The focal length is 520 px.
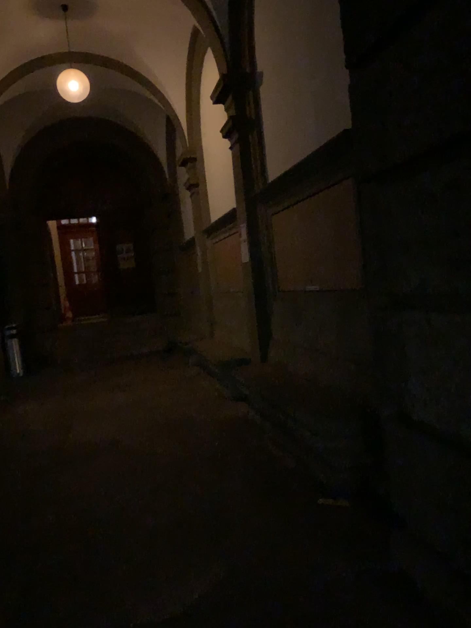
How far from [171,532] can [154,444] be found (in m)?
1.73

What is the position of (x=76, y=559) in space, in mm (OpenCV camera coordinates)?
(-849, 1351, 2811)

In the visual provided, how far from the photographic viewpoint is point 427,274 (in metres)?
1.96

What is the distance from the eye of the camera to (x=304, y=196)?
4.35 metres

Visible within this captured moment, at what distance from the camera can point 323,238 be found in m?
4.08

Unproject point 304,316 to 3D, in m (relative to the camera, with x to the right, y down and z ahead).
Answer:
(0.61, 0.08, 4.55)

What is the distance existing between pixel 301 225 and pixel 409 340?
8.12 feet

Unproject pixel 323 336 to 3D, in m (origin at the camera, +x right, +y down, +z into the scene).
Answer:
(0.72, 0.23, 4.22)

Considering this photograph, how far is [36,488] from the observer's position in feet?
12.8

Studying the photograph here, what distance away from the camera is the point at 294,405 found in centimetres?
417

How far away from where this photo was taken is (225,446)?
14.6 feet

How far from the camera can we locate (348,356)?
373 centimetres

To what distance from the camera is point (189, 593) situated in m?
2.40

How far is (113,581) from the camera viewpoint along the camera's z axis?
101 inches
